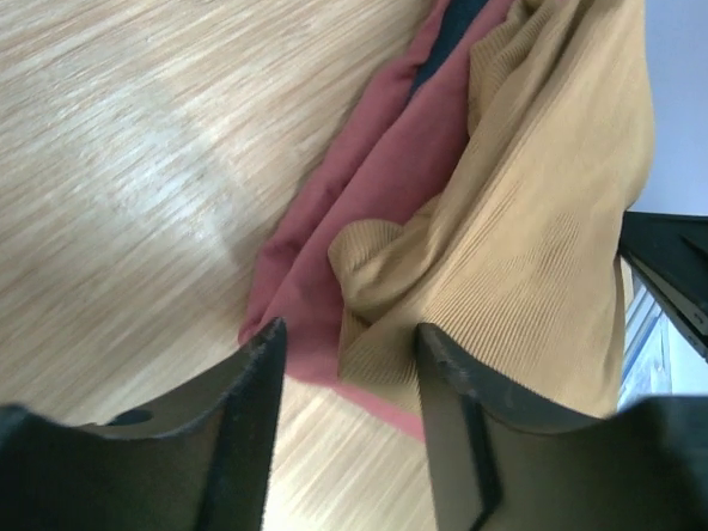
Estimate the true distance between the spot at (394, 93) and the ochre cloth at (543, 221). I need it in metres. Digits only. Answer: 0.076
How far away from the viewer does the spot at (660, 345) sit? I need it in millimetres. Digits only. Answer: 499
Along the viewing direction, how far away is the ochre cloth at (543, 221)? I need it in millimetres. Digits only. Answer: 161
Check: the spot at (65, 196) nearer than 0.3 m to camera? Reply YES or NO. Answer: YES
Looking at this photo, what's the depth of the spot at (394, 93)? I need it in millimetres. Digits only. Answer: 185
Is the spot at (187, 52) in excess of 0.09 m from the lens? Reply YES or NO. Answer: YES
